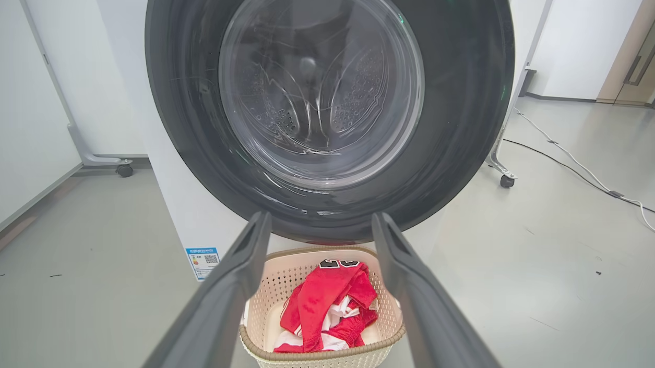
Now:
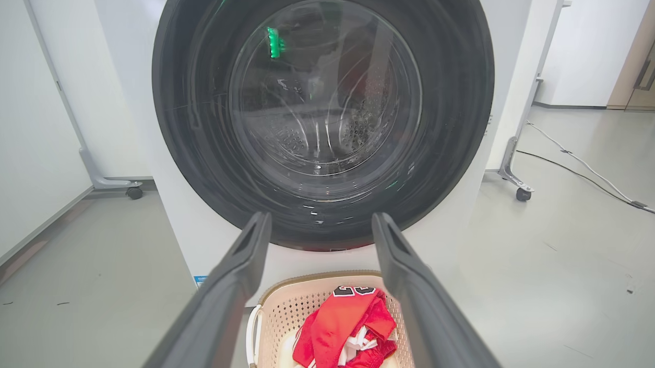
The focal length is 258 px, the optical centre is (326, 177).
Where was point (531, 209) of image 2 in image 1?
[513, 196]
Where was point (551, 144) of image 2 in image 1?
[539, 134]
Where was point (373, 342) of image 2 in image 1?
[355, 310]
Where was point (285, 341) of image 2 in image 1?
[273, 310]
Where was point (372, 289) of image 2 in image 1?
[356, 262]
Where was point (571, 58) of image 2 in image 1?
[565, 50]
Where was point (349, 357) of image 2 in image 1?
[333, 323]
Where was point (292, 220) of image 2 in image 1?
[281, 197]
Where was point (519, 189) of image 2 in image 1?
[503, 176]
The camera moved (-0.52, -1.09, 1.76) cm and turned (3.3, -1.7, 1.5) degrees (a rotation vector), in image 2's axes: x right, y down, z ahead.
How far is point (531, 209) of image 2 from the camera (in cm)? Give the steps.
Same point in image 1: (513, 196)
Lens distortion: small
With the camera's turn undone = (513, 196) rotated by (-3.3, 1.7, -1.5) degrees = (527, 206)
Parallax in x = 527 - 531 = -4 px, too small to triangulate
Depth ≈ 97.8 cm
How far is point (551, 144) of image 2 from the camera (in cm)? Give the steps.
Same point in image 1: (539, 134)
Lens distortion: too large to triangulate
Depth ≈ 168.2 cm
